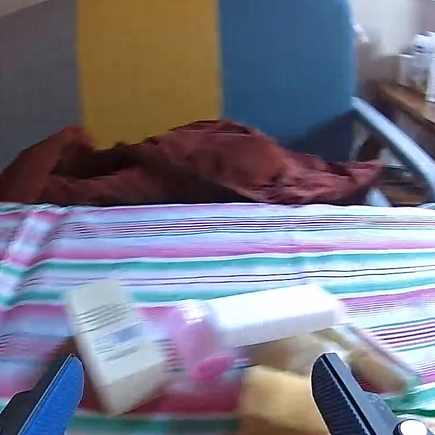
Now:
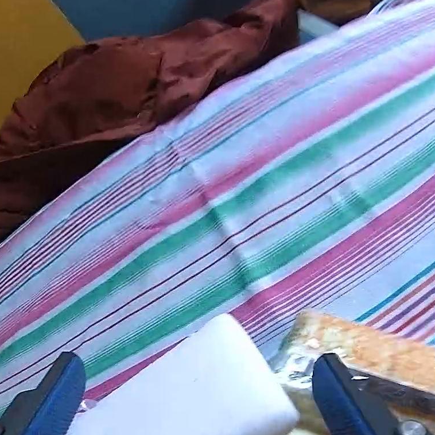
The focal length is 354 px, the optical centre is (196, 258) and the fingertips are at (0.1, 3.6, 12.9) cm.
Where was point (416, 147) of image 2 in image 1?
[410, 276]
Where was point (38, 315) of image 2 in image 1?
[163, 256]
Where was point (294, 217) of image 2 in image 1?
[340, 278]
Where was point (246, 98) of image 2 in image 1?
[336, 217]
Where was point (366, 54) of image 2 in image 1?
[407, 226]
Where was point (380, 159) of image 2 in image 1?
[391, 274]
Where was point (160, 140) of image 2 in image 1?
[278, 211]
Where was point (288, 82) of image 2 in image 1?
[361, 220]
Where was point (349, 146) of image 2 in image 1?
[379, 261]
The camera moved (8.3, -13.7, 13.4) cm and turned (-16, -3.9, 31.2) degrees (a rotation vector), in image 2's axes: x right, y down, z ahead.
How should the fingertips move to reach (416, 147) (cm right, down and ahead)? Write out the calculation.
In image 1: (410, 276)
Lens distortion: too large to triangulate
Depth ≈ 17.8 cm
Right of the camera ≈ 13.5 cm
Down from the camera ≈ -6.8 cm
Offset = (right, down, depth) - fingertips = (13.5, -6.8, 17.8) - (0.1, 3.6, 12.9) = (13.4, -10.4, 4.9) cm
Between the fingers? no
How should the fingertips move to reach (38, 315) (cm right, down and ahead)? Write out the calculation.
In image 1: (163, 256)
Lens distortion: large, but it has little effect on this depth
With the camera's turn undone = (163, 256) rotated by (16, 3.9, -31.2) degrees = (162, 171)
Parallax in y = 171 - 315 = -144 px
Pixels from centre = 171 - 258 = -87 px
Depth = (focal length × move down - pixels from centre × move ahead) / parallax = (354 × (-13.7) - (-87) × 13.4) / (-144) = (-4849.8 - (-1165.8)) / (-144) = -3684 / (-144) = 25.6 cm
Right of the camera ≈ -12.4 cm
Down from the camera ≈ 4.4 cm
Offset = (right, down, depth) - fingertips = (-12.4, 4.4, 25.6) - (0.1, 3.6, 12.9) = (-12.5, 0.8, 12.7) cm
Between the fingers? no
